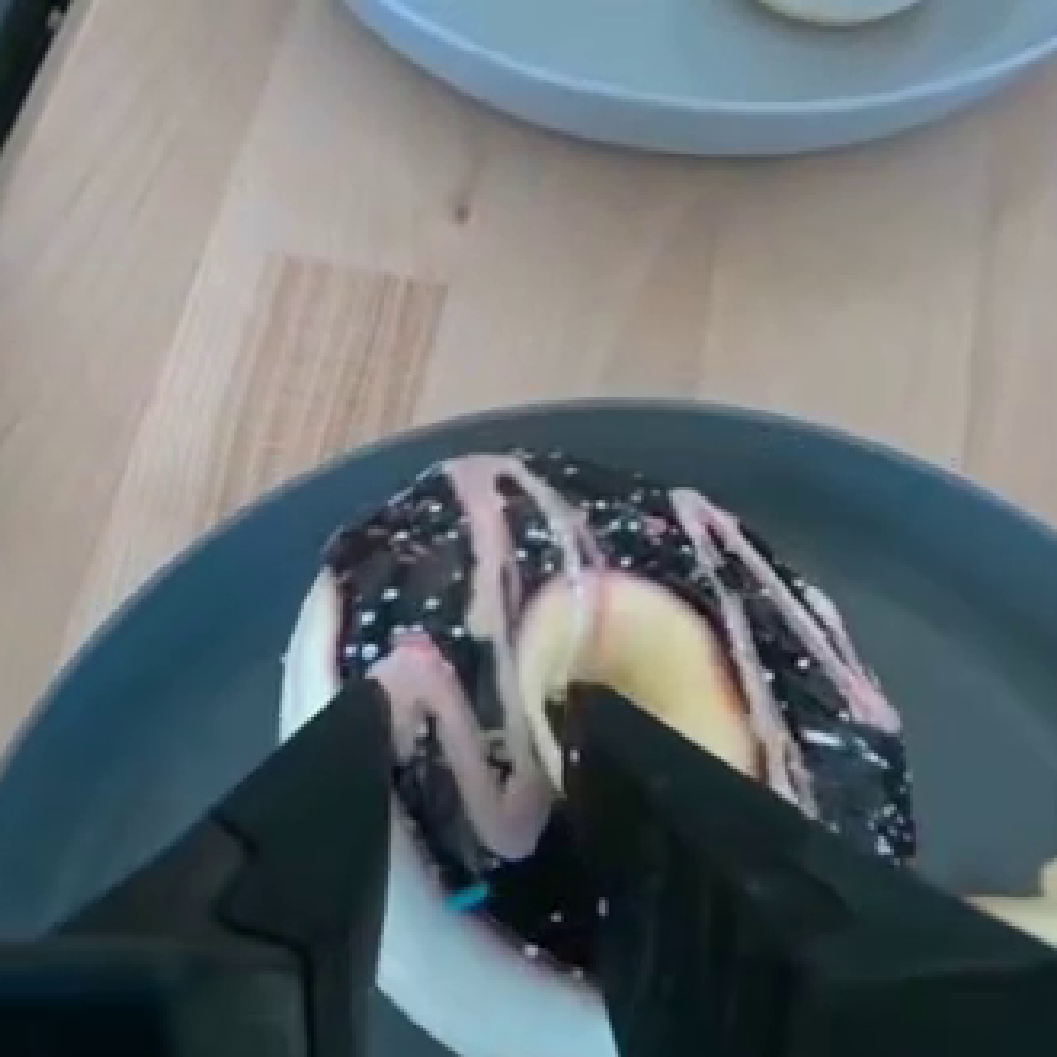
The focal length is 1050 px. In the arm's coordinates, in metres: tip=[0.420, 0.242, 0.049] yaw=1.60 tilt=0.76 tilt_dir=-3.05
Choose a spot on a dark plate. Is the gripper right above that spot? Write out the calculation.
Dark plate: at (100, 770)
Spot straight below the gripper: (485, 753)
Gap right in the image ~ -0.055 m
Gap up in the image ~ 0.008 m
Image right, in the arm's axes = (cos(yaw), sin(yaw)) = (cos(1.60), sin(1.60)) = (-0.029, 1.000)
Image up, in the arm's axes = (-sin(yaw), cos(yaw)) = (-1.000, -0.029)
Move = gap right * image right + gap up * image up = -0.055 * (-0.029, 1.000) + 0.008 * (-1.000, -0.029) = (-0.006, -0.055) m
Target = tip + move = (0.420, 0.242) + (-0.006, -0.055) = (0.414, 0.187) m
Length of the move = sqrt((-0.006)**2 + (-0.055)**2) = 0.055 m
Lined up (within 0.02 m)? 0.055 >= 0.02, so no
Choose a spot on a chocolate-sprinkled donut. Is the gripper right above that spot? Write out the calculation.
Chocolate-sprinkled donut: at (645, 565)
Spot straight below the gripper: (485, 753)
Gap right in the image ~ 0.019 m
Gap up in the image ~ 0.022 m
Image right, in the arm's axes = (cos(yaw), sin(yaw)) = (cos(1.60), sin(1.60)) = (-0.029, 1.000)
Image up, in the arm's axes = (-sin(yaw), cos(yaw)) = (-1.000, -0.029)
Move = gap right * image right + gap up * image up = 0.019 * (-0.029, 1.000) + 0.022 * (-1.000, -0.029) = (-0.023, 0.018) m
Target = tip + move = (0.420, 0.242) + (-0.023, 0.018) = (0.397, 0.260) m
Length of the move = sqrt((-0.023)**2 + 0.018**2) = 0.029 m
Lined up (within 0.02 m)? 0.029 >= 0.02, so no
